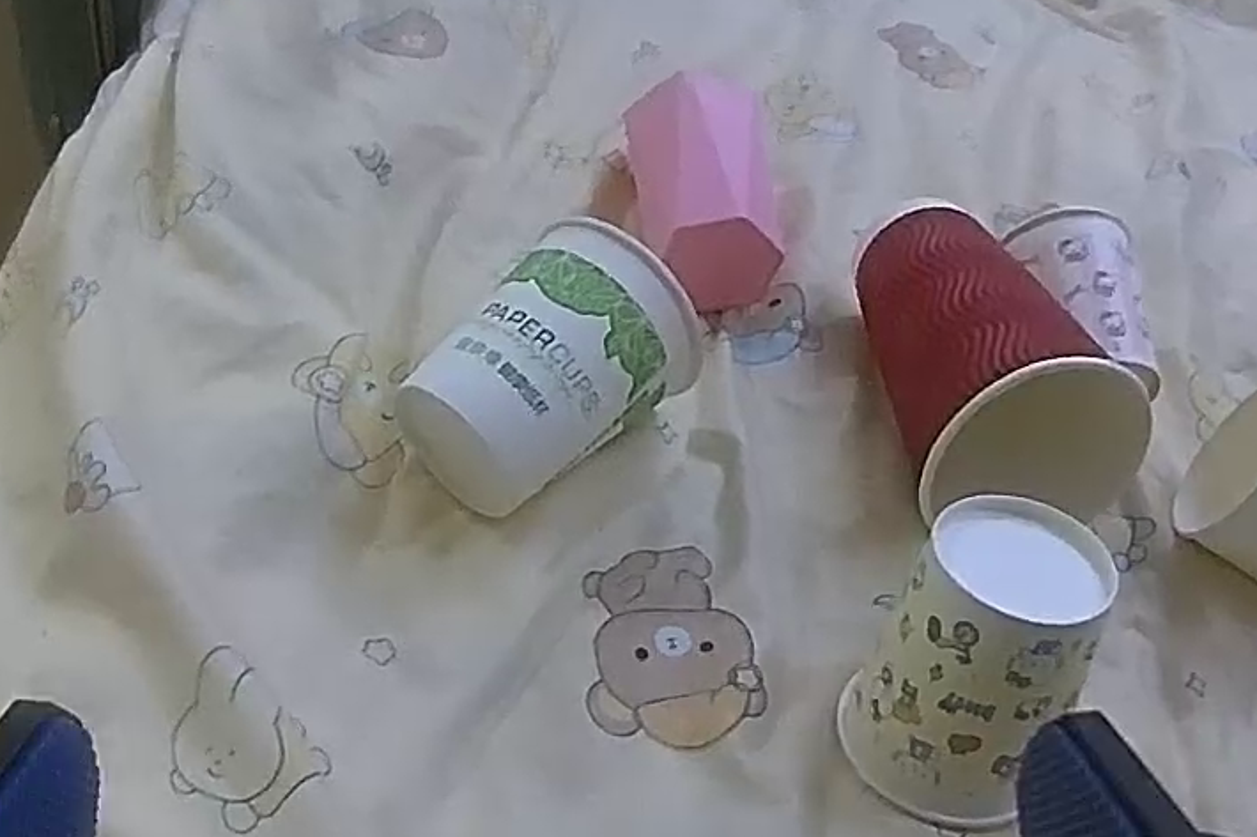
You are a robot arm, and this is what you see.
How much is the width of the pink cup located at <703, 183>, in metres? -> ~0.059 m.
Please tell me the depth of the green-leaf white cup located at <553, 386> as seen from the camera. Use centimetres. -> ~32.3 cm.
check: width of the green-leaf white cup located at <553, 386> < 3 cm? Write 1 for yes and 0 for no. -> 0
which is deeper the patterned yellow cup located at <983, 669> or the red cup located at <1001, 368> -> The red cup.
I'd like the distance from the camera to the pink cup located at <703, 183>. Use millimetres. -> ~418 mm.
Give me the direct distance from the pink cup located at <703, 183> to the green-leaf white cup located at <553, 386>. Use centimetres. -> ~13.9 cm.
